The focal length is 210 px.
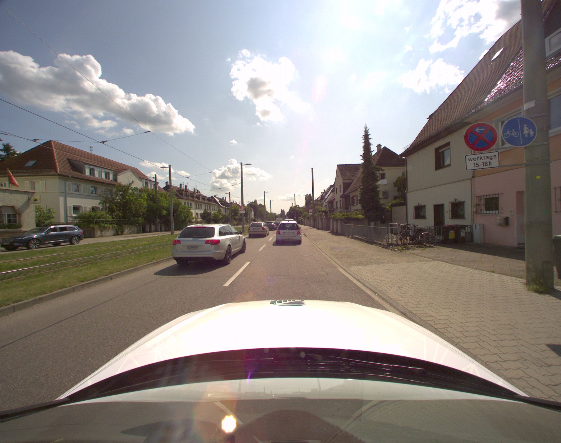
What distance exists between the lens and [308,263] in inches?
299

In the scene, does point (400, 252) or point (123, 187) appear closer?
point (400, 252)

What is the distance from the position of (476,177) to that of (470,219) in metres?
2.01

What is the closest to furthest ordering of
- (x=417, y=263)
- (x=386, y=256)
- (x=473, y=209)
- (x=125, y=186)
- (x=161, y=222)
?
(x=417, y=263) → (x=386, y=256) → (x=473, y=209) → (x=125, y=186) → (x=161, y=222)

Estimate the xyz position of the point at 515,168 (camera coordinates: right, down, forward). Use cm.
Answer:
(940, -209, 854)

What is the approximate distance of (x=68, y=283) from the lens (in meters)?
4.87

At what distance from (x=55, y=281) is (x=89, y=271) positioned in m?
0.98

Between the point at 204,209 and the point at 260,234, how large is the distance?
54.6m

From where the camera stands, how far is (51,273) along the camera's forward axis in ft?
20.9

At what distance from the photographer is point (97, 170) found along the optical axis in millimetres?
33230

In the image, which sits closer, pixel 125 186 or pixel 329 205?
pixel 125 186

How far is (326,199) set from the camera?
55162 mm

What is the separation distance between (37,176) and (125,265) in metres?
33.5

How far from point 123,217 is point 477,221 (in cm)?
4201

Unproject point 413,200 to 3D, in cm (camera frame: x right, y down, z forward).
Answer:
(945, -141, 1530)

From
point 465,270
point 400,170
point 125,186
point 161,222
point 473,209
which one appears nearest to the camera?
point 465,270

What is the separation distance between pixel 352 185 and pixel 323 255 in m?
27.4

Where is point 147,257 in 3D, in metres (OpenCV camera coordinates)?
(-5.49, 1.47, 8.38)

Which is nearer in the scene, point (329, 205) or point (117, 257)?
point (117, 257)

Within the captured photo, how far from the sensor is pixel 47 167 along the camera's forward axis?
91.2 ft

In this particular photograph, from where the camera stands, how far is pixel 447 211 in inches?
475

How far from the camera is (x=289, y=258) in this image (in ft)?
28.5

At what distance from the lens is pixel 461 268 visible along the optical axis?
5.70 meters
